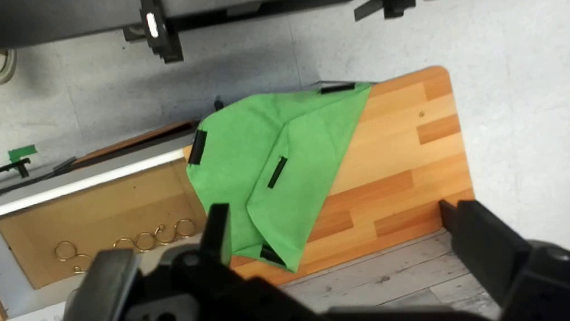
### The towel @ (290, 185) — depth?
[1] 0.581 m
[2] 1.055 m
1

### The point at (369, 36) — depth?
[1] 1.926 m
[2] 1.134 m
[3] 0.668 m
2

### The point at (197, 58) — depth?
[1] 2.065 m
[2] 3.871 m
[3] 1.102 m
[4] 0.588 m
3

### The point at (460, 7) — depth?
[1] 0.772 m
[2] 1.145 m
2

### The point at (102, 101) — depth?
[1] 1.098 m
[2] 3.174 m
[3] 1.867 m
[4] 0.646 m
1

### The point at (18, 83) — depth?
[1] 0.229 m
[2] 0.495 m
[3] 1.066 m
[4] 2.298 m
3

